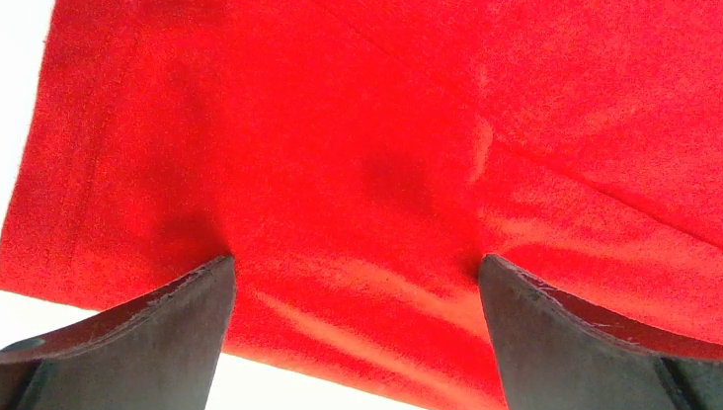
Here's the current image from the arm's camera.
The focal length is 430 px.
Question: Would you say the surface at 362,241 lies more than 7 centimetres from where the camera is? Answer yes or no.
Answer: Yes.

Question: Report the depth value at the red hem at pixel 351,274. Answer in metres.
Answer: 0.154 metres.

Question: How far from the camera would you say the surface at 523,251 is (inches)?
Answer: 6.3 inches.

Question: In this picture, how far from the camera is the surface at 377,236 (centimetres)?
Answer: 14.8 centimetres.

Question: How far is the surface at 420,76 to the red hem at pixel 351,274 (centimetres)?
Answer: 7.2 centimetres.

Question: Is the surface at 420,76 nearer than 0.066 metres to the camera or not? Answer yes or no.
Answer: No.

